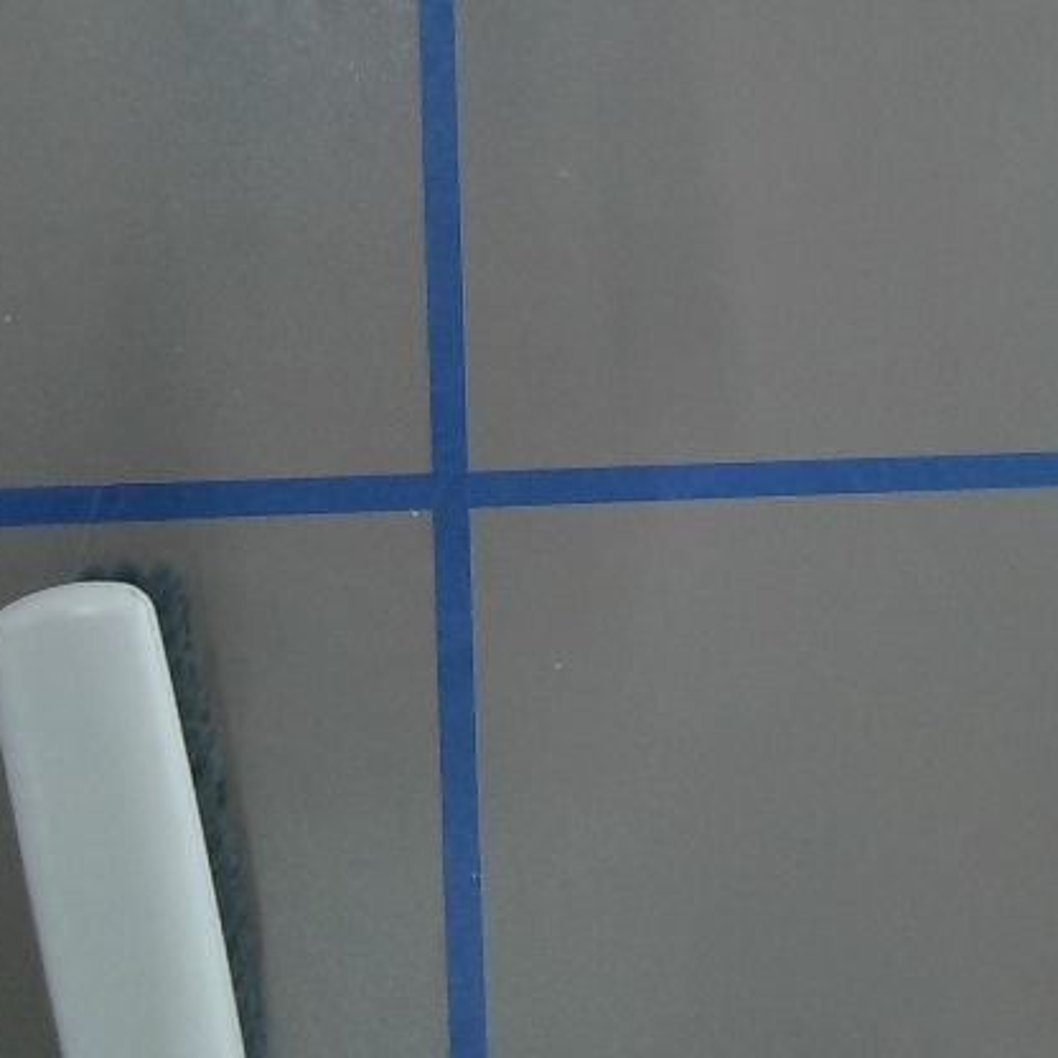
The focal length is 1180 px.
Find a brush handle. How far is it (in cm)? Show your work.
Pixel: (110, 840)
Edge pixels: (22, 846), (197, 812)
Apparent span = √((197 − 22)² + (846 − 812)²) = 178 px
True span ≈ 3.7 cm
Depth = focal length × true span / apparent span = 1180 × 3.7 / 178 = 24.5 cm
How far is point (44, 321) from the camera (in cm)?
30.7
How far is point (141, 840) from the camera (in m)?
0.254
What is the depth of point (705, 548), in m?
0.320
